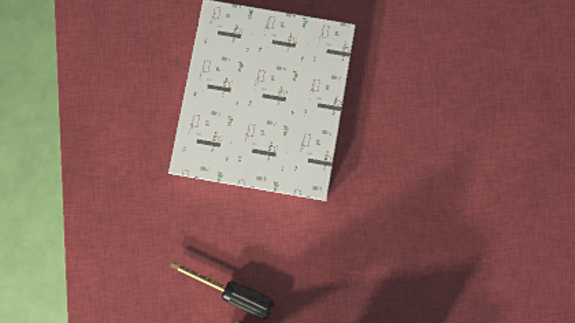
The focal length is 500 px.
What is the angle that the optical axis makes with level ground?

87 deg

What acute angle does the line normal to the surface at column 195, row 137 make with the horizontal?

90 deg

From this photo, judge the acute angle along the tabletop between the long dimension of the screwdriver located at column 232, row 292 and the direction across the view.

25 deg

